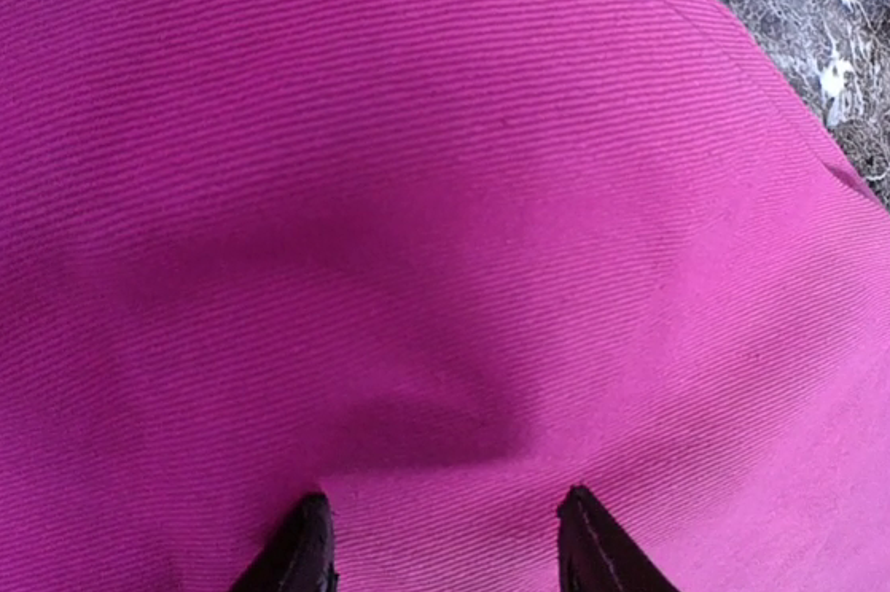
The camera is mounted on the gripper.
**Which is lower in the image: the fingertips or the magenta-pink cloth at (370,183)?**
the fingertips

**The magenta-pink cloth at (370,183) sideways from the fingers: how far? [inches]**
0.5 inches left

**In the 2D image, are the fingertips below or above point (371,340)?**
below

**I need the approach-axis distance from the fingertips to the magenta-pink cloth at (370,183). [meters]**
0.015 meters

